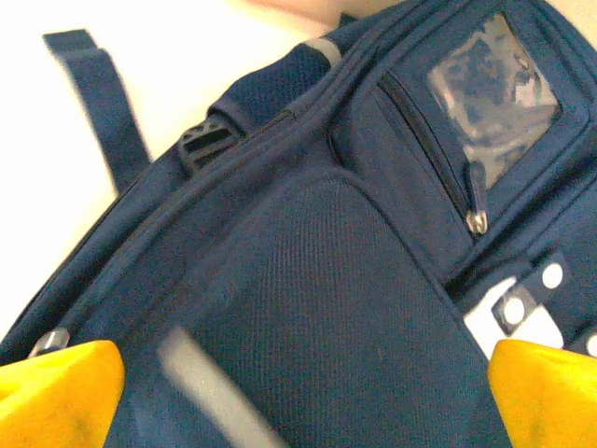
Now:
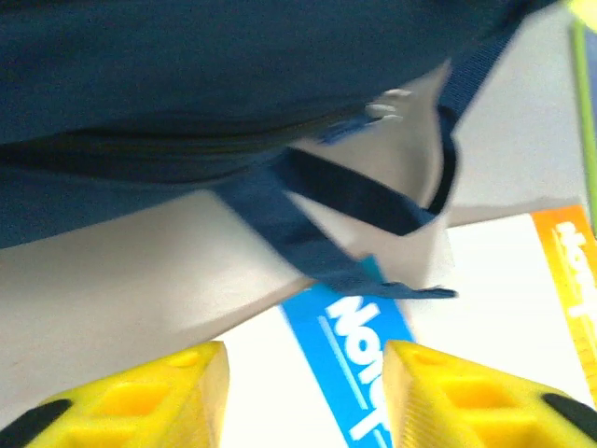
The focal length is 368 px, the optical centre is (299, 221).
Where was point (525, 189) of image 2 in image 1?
out of view
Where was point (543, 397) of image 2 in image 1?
on the gripper
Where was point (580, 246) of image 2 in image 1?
out of view
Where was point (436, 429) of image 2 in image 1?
on the gripper
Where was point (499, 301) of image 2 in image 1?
out of view
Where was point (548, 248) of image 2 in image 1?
out of view
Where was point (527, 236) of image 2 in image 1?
out of view
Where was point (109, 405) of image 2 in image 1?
on the gripper
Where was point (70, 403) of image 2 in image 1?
on the gripper
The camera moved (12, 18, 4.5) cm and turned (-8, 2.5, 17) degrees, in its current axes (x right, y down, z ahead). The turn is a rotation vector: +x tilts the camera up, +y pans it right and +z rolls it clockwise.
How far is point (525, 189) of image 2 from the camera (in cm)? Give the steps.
In image 1: out of view, so can't triangulate
Depth by eye: about 26.7 cm
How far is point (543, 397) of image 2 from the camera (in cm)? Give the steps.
In image 1: it moves with the camera, so can't triangulate
Depth by eye: about 6.3 cm
